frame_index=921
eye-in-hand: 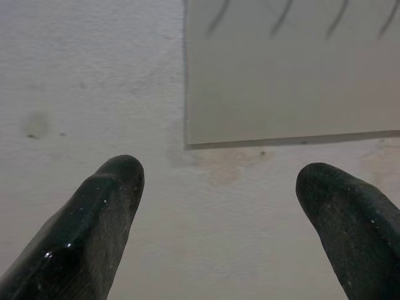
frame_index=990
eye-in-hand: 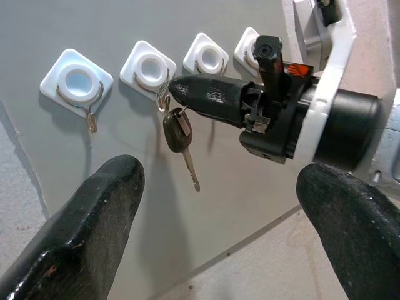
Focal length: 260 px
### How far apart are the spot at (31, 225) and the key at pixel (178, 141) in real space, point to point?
5.0 inches

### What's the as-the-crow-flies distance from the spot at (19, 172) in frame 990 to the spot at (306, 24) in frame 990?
8.5 inches

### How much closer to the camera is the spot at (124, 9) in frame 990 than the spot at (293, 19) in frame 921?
1.7 inches

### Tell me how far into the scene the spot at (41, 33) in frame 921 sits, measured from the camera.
8.3 inches

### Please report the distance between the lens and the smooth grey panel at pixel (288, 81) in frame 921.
10.5 inches

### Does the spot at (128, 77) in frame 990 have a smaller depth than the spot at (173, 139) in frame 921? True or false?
True

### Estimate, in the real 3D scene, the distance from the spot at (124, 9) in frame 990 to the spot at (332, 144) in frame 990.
7.3 inches

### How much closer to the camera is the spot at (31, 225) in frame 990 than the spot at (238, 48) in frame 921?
2.2 inches

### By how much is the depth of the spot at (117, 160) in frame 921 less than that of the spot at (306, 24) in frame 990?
2.2 inches

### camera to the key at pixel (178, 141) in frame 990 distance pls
7.5 inches

